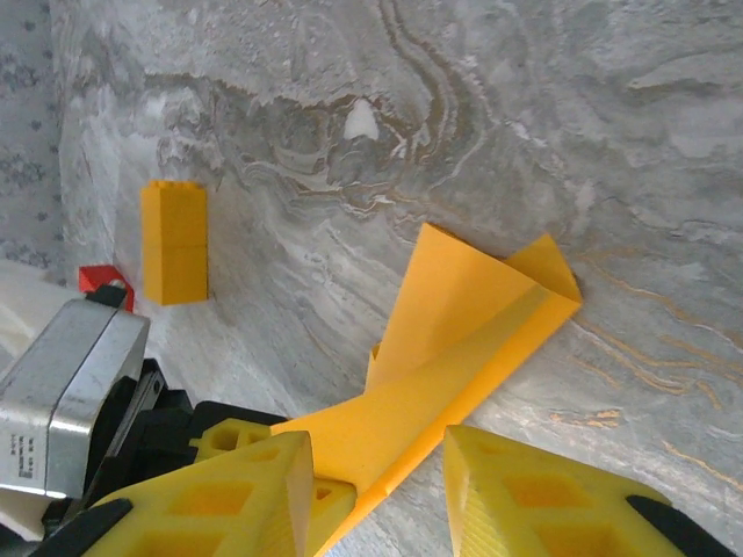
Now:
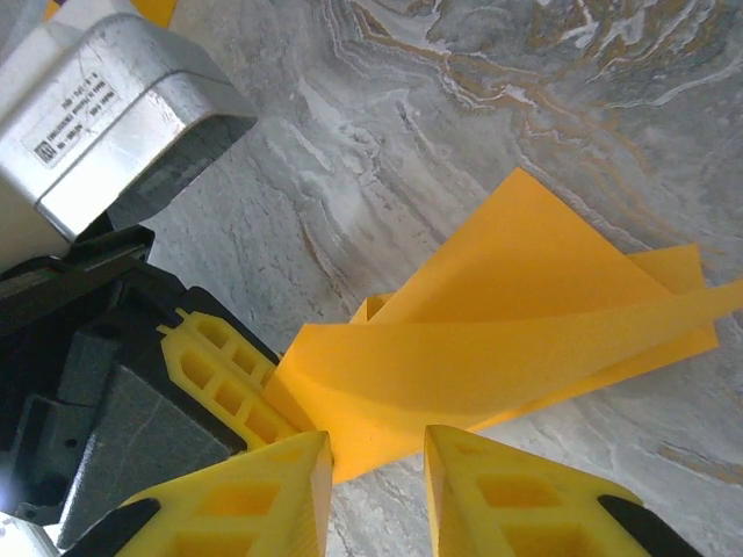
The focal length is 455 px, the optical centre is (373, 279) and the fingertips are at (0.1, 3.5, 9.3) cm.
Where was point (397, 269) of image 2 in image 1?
[362, 339]
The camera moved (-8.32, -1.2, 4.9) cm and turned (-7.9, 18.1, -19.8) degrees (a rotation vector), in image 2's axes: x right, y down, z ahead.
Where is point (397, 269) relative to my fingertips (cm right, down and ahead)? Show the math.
Same point in image 1: (362, 339)
Lens distortion: small
Without the rotation = (362, 339) rotated by (7.9, -18.1, 19.8) degrees = (205, 245)
Shift in x = 205 - 397 = -192 px
Pixels from centre = 205 - 373 = -168 px
Depth = (focal length * move right - pixels from centre * move ahead) / shift = (455 * (-8.32) - (-168) * 4.9) / (-192) = (-3785.6 - (-823.2)) / (-192) = -2962.4 / (-192) = 15.4 cm
Right of the camera = (x - centre x) * depth / focal length = (397 - 373) * 15.4 / 455 = 0.8 cm
Down from the camera = (y - centre y) * depth / focal length = (269 - 279) * 15.4 / 455 = -0.3 cm
Offset = (right, down, depth) - fingertips = (0.8, -0.3, 15.4) - (0.1, 3.5, 9.3) = (0.7, -3.8, 6.1) cm
Between the fingers? no
